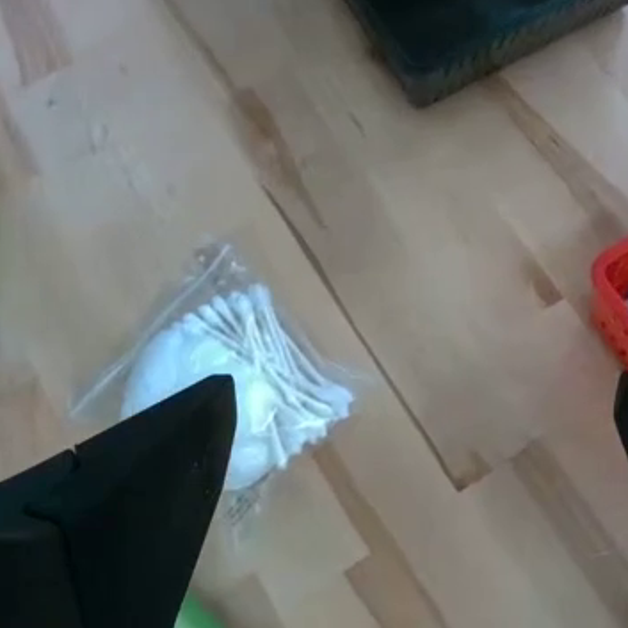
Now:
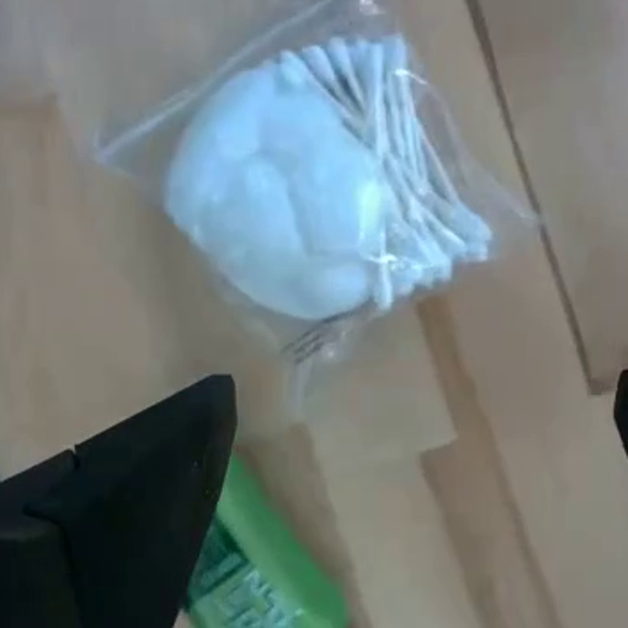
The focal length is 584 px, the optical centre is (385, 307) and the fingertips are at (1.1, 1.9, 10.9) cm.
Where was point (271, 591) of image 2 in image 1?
out of view
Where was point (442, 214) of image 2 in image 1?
[311, 392]
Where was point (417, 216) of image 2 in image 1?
[293, 399]
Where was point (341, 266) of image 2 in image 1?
[247, 447]
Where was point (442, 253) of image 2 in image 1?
[316, 418]
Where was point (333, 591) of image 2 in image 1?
out of view
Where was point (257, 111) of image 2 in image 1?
[172, 357]
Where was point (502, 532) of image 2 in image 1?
[423, 618]
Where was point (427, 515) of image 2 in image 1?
[362, 619]
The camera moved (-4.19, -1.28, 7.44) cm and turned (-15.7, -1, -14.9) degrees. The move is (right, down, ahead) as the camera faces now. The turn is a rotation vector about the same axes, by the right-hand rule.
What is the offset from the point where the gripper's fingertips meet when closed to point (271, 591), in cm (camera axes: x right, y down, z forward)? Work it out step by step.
In image 1: out of view, so can't triangulate
Depth by eye ≈ 15.6 cm
Right of the camera = (x - centre x) · depth / focal length = (271 - 385) · 15.6 / 584 = -3.0 cm
Down from the camera = (y - centre y) · depth / focal length = (591 - 307) · 15.6 / 584 = 7.6 cm
Offset = (right, down, depth) - fingertips = (-3.0, 7.6, 15.6) - (1.1, 1.9, 10.9) = (-4.1, 5.7, 4.7) cm
Would closing now pinch that exact spot? no
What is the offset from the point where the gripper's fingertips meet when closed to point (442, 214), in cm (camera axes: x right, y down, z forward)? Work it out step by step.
In image 1: (311, 392)
Lens distortion: small
Without the rotation = (311, 392) rotated by (15.7, 1, 14.9) degrees = (323, 212)
Disparity in x = 323 - 442 = -119 px
Pixels from centre = 323 - 385 = -62 px
Depth = (focal length · move right - pixels from centre · move ahead) / disparity = (584 · (-4.19) - (-62) · 7.44) / (-119) = (-2446.96 - (-461.28)) / (-119) = -1985.68 / (-119) = 16.7 cm
Right of the camera = (x - centre x) · depth / focal length = (442 - 385) · 16.7 / 584 = 1.6 cm
Down from the camera = (y - centre y) · depth / focal length = (214 - 307) · 16.7 / 584 = -2.7 cm
Offset = (right, down, depth) - fingertips = (1.6, -2.7, 16.7) - (1.1, 1.9, 10.9) = (0.5, -4.6, 5.8) cm
Would closing now pinch that exact spot? no
